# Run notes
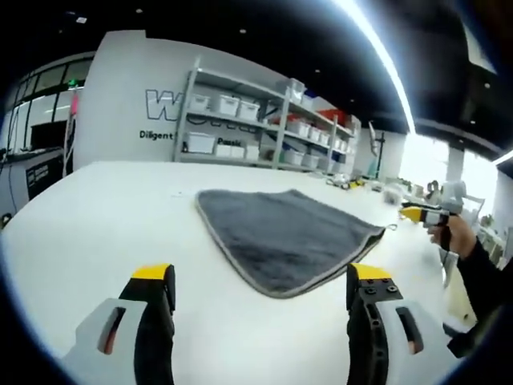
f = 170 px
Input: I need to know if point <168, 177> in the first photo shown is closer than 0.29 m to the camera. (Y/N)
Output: N
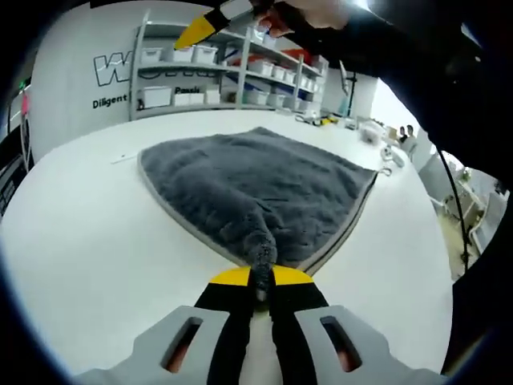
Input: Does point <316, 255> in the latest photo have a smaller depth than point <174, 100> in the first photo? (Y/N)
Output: Y
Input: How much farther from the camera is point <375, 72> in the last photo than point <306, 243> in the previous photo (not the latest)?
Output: 3.05 m
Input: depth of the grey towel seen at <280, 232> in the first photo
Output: About 0.28 m
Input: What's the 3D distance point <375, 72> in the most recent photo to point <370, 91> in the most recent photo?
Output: About 0.72 m
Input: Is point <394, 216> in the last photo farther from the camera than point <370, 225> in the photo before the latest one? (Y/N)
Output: N
